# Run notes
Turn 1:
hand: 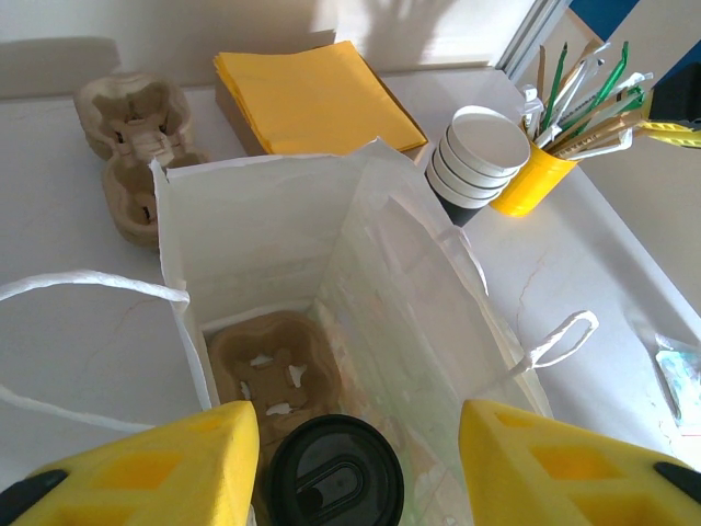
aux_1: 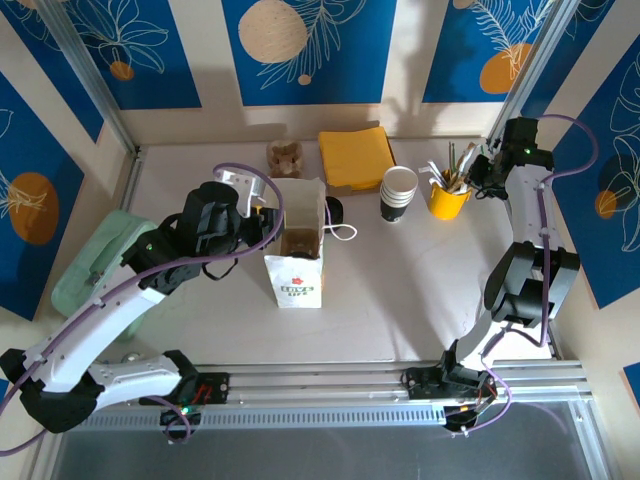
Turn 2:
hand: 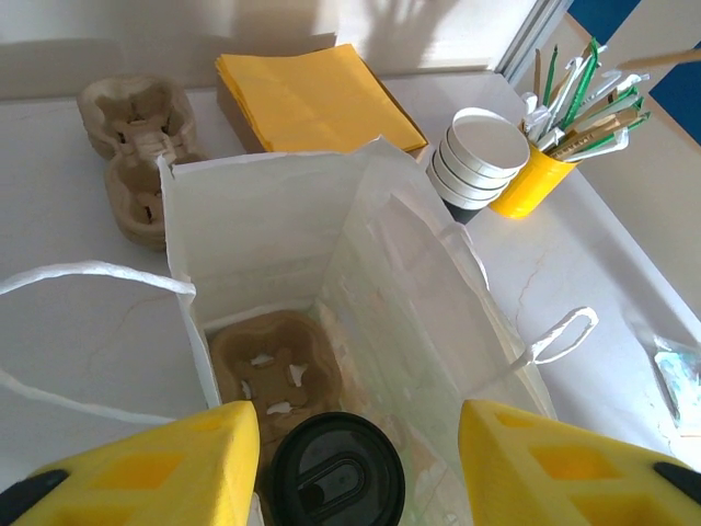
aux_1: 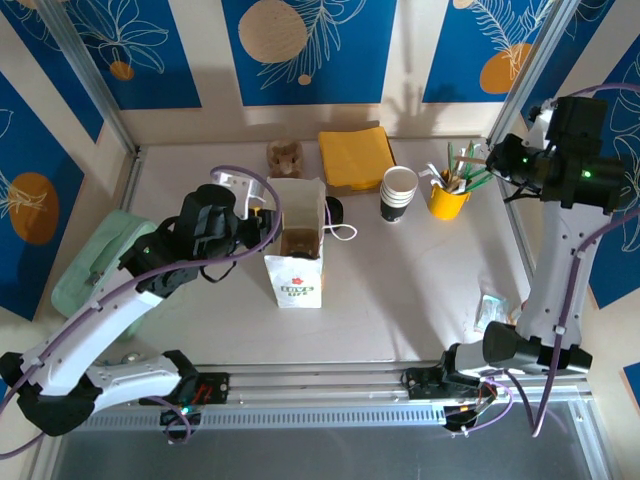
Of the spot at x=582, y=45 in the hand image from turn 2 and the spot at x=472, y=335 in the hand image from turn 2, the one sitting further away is the spot at x=582, y=45 in the hand image from turn 2.
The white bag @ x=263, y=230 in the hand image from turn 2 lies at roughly 27 cm from the camera.
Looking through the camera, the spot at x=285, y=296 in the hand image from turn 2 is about 38 cm away.
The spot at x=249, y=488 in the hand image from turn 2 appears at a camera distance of 9 cm.
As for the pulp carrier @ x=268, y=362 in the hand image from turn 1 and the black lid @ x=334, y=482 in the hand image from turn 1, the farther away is the pulp carrier.
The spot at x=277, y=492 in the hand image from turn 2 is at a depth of 26 cm.
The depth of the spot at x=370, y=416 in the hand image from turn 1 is 35 cm.
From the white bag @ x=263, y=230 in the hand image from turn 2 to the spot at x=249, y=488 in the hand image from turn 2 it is 20 cm.
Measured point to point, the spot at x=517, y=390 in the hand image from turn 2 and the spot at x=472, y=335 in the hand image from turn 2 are 3 cm apart.
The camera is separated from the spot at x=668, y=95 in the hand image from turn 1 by 41 cm.
